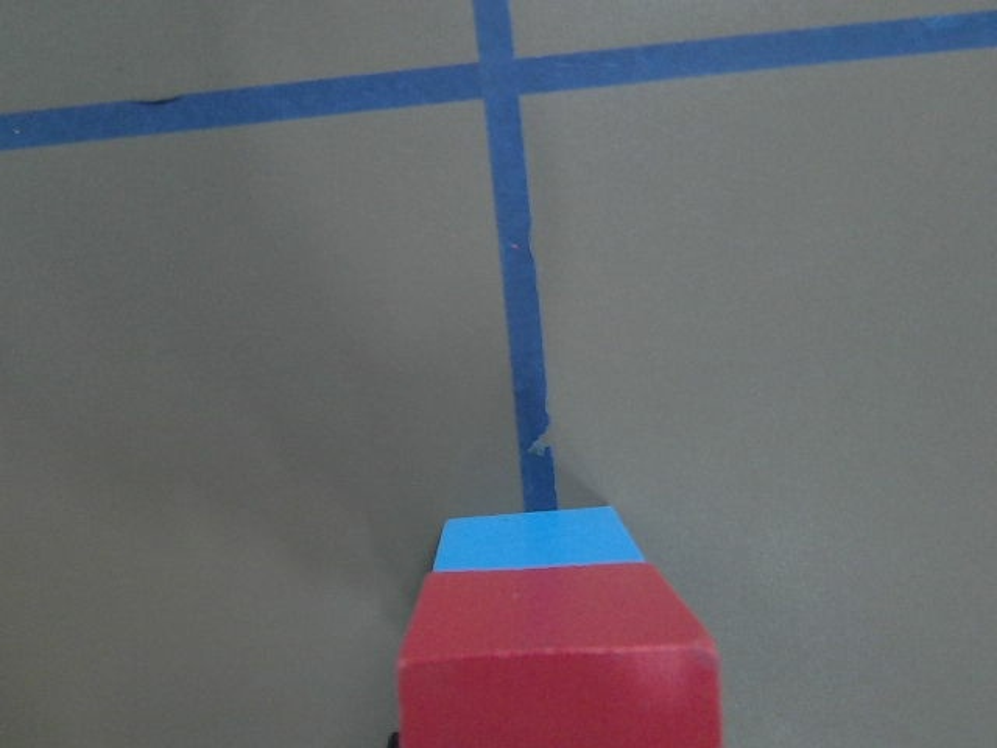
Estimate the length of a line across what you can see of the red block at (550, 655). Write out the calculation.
Actual size ≈ 5.1 cm
Edges: (401, 655), (717, 655)
Apparent size = 717 - 401 = 316 px
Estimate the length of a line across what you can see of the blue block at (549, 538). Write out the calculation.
Actual size ≈ 4.7 cm
Edges: (440, 545), (628, 534)
Apparent size = sqrt((628 - 440)^2 + (545 - 534)^2) = 188 px
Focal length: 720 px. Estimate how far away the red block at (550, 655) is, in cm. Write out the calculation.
Distance = focal length * actual size / apparent size = 720 * 5.1 / 316 = 11.6 cm
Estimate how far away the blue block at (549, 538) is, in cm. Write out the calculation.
Distance = focal length * actual size / apparent size = 720 * 4.7 / 188 = 18.0 cm
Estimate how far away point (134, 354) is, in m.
0.208
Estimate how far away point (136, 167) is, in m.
0.204
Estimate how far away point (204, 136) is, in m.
0.203
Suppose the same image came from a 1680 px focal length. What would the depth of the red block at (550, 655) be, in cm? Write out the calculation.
Distance = focal length * actual size / apparent size = 1680 * 5.1 / 316 = 27.1 cm
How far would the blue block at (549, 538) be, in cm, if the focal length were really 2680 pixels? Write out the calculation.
Distance = focal length * actual size / apparent size = 2680 * 4.7 / 188 = 67.0 cm
